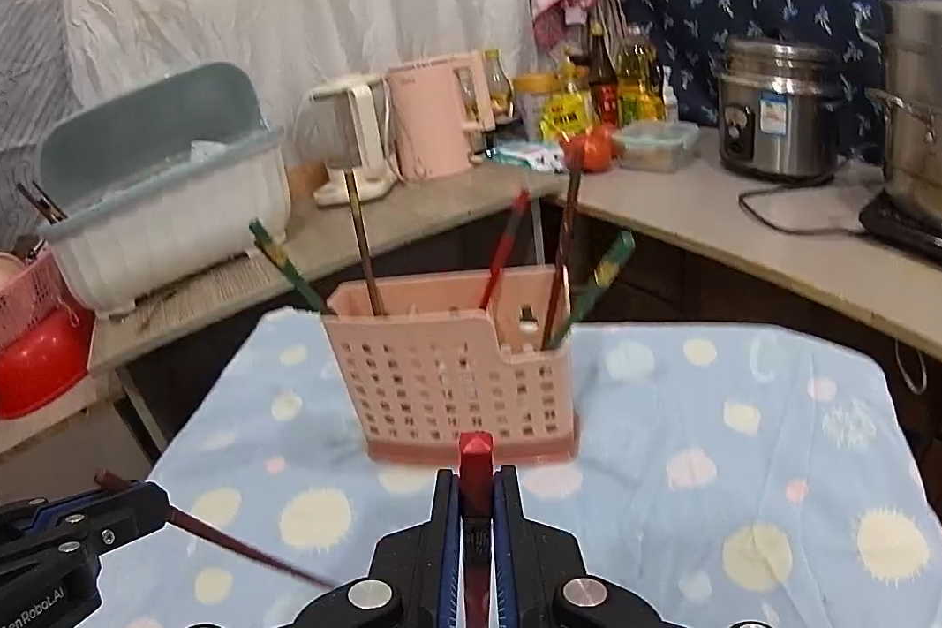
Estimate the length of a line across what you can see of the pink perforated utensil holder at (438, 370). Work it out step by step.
Actual span ≈ 18.2 cm
Opposite edges: (342, 376), (570, 361)
Span in the image = √((570 − 342)² + (376 − 361)²) = 228 px
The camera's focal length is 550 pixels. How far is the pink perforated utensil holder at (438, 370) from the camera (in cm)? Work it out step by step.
Distance from the camera = focal length × actual span / span in the image = 550 × 18.2 / 228 = 43.9 cm
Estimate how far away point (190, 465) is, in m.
0.496
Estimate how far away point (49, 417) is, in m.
0.656
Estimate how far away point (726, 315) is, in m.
0.831
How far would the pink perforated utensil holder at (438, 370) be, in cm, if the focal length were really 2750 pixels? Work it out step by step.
Distance from the camera = focal length × actual span / span in the image = 2750 × 18.2 / 228 = 219.5 cm
